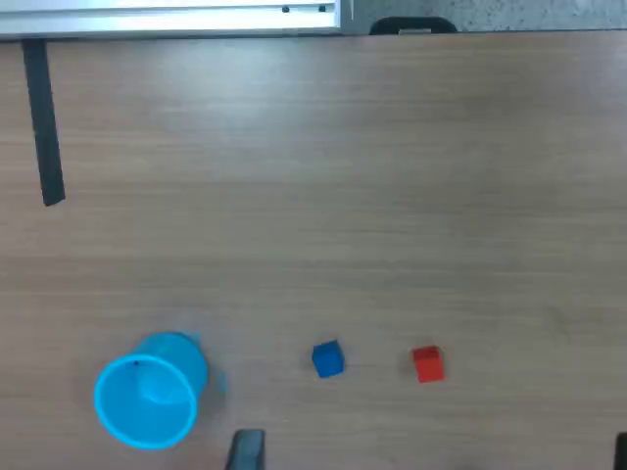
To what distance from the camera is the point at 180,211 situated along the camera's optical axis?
0.60 meters

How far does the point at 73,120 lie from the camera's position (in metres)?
0.58

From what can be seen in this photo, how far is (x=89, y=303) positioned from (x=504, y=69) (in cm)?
46.8

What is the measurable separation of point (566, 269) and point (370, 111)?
0.794 ft

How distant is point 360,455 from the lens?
0.65 meters

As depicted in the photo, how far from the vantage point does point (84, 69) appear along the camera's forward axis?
1.864 feet

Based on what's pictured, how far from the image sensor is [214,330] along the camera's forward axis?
62.6cm

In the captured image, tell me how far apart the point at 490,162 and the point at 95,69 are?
1.244ft

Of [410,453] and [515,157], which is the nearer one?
[515,157]

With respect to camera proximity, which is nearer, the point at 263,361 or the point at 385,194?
the point at 385,194

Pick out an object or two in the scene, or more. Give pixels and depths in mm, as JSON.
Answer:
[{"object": "blue cup", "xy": [148, 396], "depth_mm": 643}, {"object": "red cube", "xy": [427, 363], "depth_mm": 588}, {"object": "blue cube", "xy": [327, 358], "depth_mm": 596}]

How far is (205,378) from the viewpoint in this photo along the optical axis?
0.62m

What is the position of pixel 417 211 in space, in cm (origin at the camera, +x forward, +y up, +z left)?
(57.6, 2.4, -10.1)

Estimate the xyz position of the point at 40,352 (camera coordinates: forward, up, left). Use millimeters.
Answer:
(649, -124, 291)

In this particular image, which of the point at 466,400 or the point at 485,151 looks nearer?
the point at 485,151

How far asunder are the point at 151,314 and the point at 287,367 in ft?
0.50

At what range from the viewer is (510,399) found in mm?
619

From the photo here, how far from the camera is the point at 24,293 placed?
2.075 feet
